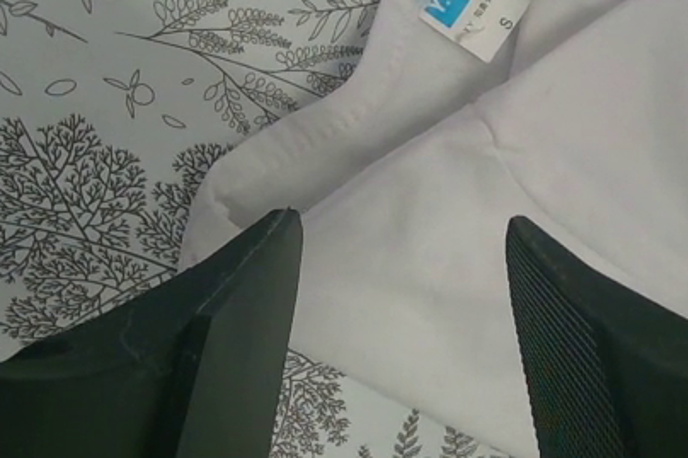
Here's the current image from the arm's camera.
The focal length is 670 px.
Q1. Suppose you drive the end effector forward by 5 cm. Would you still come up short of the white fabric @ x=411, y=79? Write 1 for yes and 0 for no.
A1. 1

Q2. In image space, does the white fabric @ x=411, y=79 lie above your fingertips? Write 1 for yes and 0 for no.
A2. 1.

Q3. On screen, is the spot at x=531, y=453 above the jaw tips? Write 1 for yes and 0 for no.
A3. 0.

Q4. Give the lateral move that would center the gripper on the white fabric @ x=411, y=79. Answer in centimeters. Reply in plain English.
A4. The lateral offset of the white fabric @ x=411, y=79 from the gripper fingertips is 0.3 cm to the right.

